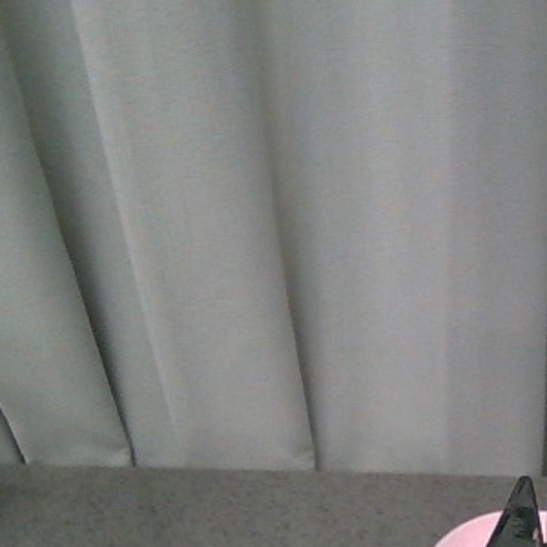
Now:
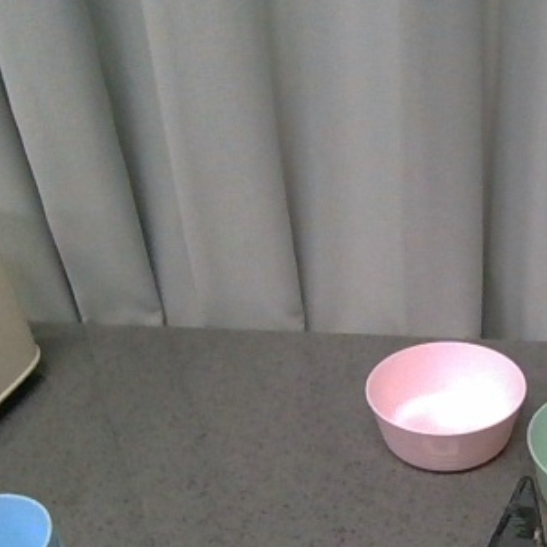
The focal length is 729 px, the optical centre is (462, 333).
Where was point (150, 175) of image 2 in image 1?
[107, 283]
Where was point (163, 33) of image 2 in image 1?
[116, 102]
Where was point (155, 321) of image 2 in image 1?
[121, 460]
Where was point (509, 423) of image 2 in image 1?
out of view
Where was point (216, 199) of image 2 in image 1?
[196, 316]
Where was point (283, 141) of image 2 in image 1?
[285, 235]
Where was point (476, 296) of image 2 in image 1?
[539, 423]
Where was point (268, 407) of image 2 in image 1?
out of view
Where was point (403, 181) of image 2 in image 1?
[450, 289]
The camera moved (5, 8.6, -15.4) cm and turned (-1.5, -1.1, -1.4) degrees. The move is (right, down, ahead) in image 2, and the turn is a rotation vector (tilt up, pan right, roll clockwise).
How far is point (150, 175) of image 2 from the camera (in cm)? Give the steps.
Match in image 1: (107, 283)
Lens distortion: small
Without the rotation = (107, 283) rotated by (1.5, 1.1, 1.4) degrees = (125, 256)
Parallax in y = 256 - 175 = 81 px
Pixels from centre = 256 - 333 = -77 px
Depth = (focal length * move down - pixels from centre * move ahead) / parallax = (729 * 8.6 - (-77) * (-15.4)) / 81 = (6269.4 - 1185.8) / 81 = 5083.6 / 81 = 62.8 cm
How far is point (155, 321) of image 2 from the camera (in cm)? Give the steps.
Match in image 1: (121, 460)
Lens distortion: small
Without the rotation = (121, 460) rotated by (1.5, 1.1, 1.4) degrees = (137, 431)
Parallax in y = 431 - 321 = 110 px
Pixels from centre = 431 - 333 = 98 px
Depth = (focal length * move down - pixels from centre * move ahead) / parallax = (729 * 8.6 - 98 * (-15.4)) / 110 = (6269.4 - (-1509.2)) / 110 = 7778.6 / 110 = 70.7 cm
